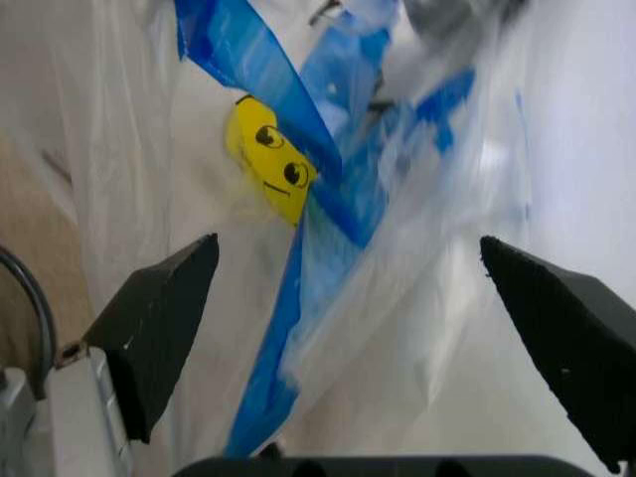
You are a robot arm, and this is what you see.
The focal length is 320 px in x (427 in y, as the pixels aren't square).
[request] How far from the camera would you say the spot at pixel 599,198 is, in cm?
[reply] The spot at pixel 599,198 is at a depth of 25.3 cm.
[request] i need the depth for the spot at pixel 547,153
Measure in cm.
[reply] The camera sees the spot at pixel 547,153 at a depth of 26.8 cm.
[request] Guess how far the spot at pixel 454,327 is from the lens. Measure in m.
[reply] The distance between the lens and the spot at pixel 454,327 is 0.221 m.
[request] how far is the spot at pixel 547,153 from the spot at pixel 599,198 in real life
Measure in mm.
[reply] The estimated distance from the spot at pixel 547,153 to the spot at pixel 599,198 is 45 mm.
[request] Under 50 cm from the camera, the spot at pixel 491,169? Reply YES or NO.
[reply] YES.
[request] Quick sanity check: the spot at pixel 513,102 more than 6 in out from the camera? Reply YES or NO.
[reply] YES.
